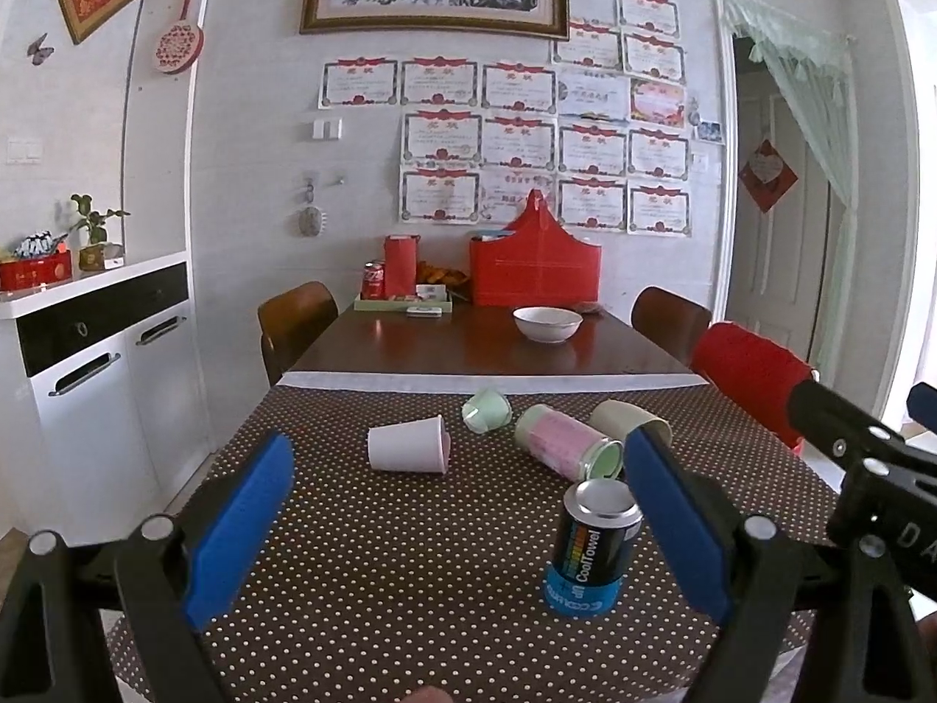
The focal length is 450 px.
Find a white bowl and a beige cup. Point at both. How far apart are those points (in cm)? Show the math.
White bowl: at (563, 324), depth ≈ 104.5 cm
Beige cup: at (613, 417), depth ≈ 55.3 cm
Difference in the image plane ≈ 11.7 cm
Depth difference = 104.5 - 55.3 = 49.2 cm
Total distance = √(difference in the image plane² + depth difference²) = √(11.7² + 49.2²) = 50.6 cm
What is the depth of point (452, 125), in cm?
149.5
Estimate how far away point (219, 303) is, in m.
1.61
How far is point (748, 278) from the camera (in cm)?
232.3
